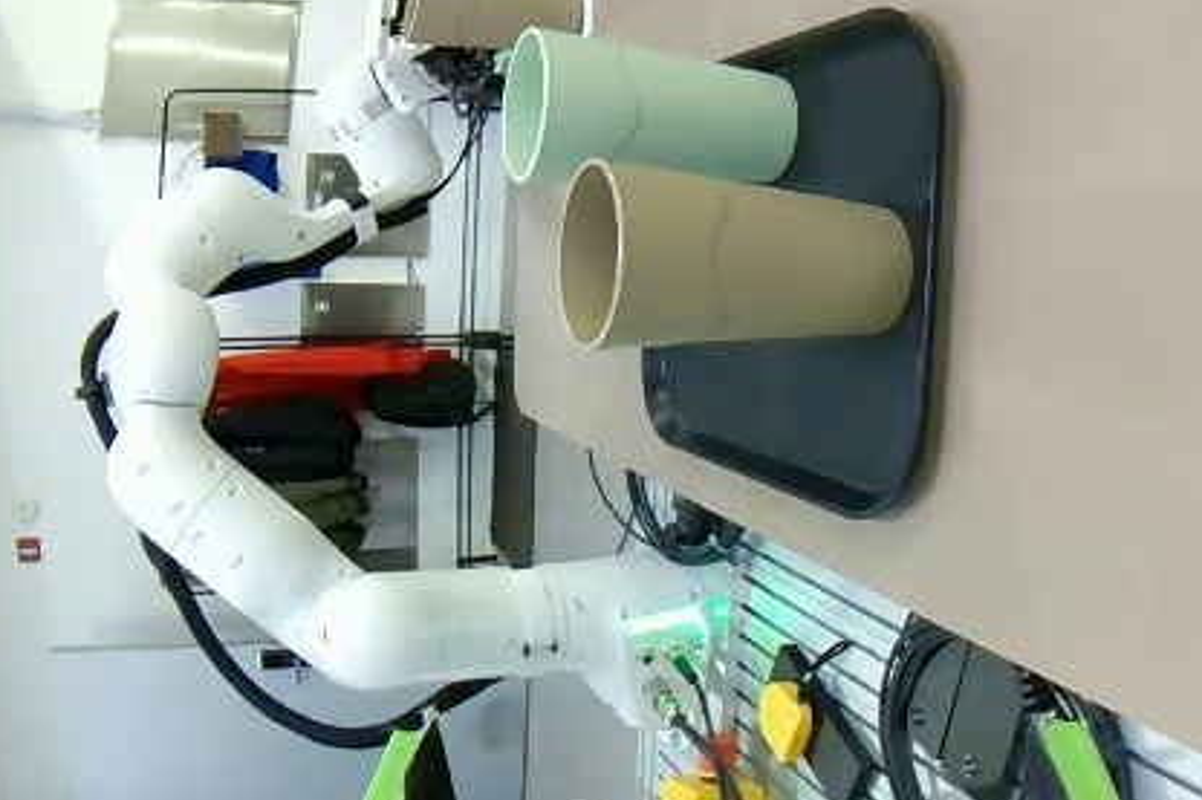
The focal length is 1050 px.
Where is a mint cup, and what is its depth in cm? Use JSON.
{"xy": [648, 105], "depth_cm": 53.9}
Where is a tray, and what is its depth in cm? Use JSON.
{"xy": [865, 431], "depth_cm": 54.6}
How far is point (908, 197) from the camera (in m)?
0.50
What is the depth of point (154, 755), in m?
3.92
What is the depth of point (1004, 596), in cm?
45.5
